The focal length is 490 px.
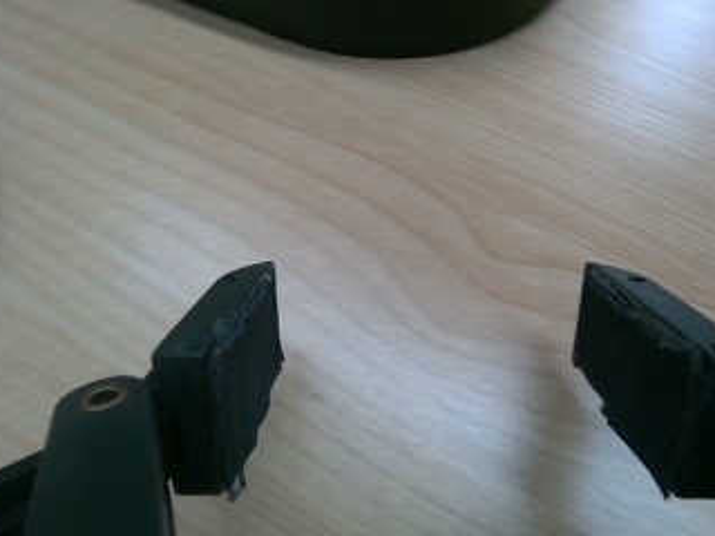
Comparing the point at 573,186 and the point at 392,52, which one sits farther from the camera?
the point at 392,52

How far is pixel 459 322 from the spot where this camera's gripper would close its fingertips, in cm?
1.3

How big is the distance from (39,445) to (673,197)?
172mm

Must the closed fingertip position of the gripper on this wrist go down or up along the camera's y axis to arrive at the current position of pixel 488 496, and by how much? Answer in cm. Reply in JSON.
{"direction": "down", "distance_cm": 4.1}

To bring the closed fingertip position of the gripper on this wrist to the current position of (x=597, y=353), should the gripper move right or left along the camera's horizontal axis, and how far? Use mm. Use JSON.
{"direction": "right", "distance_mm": 28}

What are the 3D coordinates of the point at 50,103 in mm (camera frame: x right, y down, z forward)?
(-99, -53, 162)

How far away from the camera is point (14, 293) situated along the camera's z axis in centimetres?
12.8

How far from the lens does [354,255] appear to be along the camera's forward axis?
129mm

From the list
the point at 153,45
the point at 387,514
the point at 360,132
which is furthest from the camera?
the point at 153,45

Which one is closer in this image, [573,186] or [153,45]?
[573,186]

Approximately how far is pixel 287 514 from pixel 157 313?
0.057 m

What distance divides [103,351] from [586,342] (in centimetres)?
10.9

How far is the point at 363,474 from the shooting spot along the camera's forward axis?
10.3 cm

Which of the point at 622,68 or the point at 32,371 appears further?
the point at 622,68

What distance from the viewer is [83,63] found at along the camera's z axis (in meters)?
0.171

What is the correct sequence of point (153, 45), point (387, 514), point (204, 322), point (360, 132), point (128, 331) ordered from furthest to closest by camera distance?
point (153, 45) > point (360, 132) > point (128, 331) > point (387, 514) > point (204, 322)

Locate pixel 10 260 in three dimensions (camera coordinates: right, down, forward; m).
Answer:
(-0.092, -0.002, 0.133)

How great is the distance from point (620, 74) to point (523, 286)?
0.300 ft

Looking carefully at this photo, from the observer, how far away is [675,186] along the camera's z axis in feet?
0.442

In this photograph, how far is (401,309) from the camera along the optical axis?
121 millimetres

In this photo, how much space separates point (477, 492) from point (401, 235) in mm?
65

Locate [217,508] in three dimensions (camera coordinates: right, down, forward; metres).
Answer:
(-0.029, 0.049, 0.101)

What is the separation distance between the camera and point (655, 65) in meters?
0.159

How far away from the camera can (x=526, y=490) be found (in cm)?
9.9

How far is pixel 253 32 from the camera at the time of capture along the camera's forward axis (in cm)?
17.6

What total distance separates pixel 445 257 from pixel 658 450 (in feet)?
0.224

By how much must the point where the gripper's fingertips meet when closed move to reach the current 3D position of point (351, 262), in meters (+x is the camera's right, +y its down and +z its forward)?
(-0.017, -0.008, 0.016)
